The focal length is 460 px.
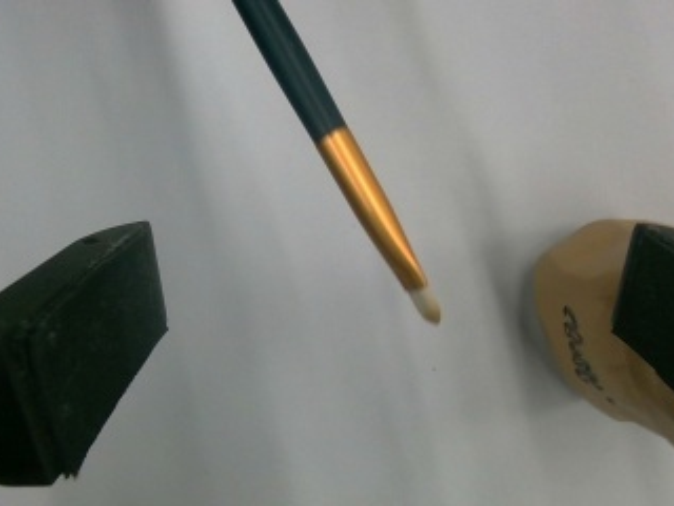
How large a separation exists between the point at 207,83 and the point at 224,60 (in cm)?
1.3

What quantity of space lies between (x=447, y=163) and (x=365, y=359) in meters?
0.10

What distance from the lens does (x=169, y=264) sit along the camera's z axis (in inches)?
7.95

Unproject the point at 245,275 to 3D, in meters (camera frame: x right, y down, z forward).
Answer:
(-0.040, 0.010, 0.203)

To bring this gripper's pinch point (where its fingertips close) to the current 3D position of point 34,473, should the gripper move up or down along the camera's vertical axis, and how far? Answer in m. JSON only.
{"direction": "down", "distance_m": 0.021}

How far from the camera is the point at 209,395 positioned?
0.659 feet

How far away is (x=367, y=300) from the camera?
0.20 m

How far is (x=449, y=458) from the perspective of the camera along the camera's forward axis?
0.20 m

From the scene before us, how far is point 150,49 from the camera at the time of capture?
20.3cm

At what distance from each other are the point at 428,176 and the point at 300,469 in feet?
0.47

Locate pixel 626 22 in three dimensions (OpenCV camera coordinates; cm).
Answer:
(14.0, -11.2, 21.2)

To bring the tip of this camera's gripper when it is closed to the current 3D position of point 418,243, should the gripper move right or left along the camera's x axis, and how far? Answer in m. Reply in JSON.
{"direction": "right", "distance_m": 0.021}

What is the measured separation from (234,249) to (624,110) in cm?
19.4

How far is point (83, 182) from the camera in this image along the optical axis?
0.661 feet

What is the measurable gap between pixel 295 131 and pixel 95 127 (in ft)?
0.28

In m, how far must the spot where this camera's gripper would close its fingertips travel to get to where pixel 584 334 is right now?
0.10

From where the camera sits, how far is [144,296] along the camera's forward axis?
0.255ft

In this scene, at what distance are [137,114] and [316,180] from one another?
0.08 m

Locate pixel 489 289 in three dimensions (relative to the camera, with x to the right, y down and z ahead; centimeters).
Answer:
(7.0, 1.7, 20.6)

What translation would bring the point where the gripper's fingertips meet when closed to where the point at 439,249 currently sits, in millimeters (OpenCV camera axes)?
(31, -8, 94)

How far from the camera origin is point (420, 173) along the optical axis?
206mm

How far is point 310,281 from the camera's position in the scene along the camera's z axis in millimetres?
204
